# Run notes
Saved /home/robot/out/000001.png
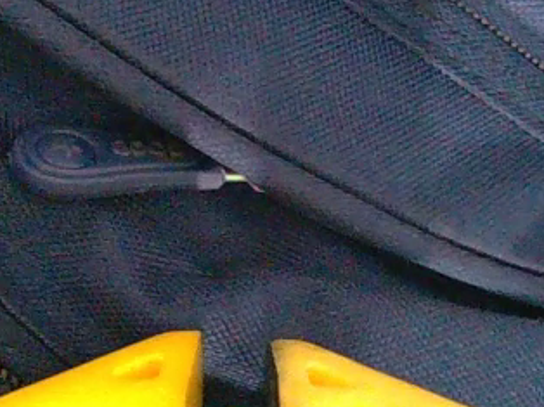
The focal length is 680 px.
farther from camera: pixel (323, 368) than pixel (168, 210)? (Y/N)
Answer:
N
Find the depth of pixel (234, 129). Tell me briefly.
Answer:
About 106 mm.
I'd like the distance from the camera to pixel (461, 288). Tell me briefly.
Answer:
122 mm or so.
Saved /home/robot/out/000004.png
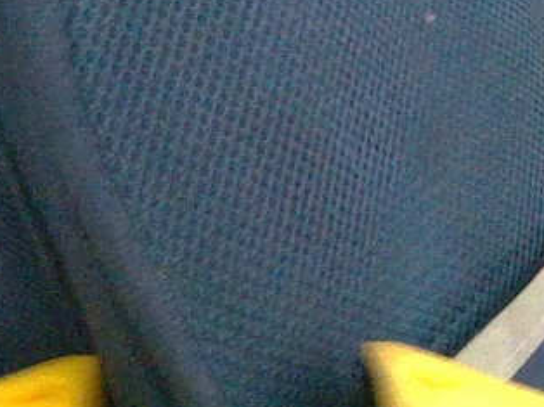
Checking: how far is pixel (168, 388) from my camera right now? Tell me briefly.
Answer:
88 mm.
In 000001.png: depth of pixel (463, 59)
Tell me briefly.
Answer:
Maybe 110 mm.
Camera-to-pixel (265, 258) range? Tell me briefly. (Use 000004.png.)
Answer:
Depth: 94 mm.
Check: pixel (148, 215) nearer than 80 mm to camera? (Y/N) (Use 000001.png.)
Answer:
N
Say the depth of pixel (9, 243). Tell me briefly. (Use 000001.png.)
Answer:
About 92 mm from the camera.
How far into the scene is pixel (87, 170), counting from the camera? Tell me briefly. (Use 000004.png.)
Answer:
About 79 mm from the camera.
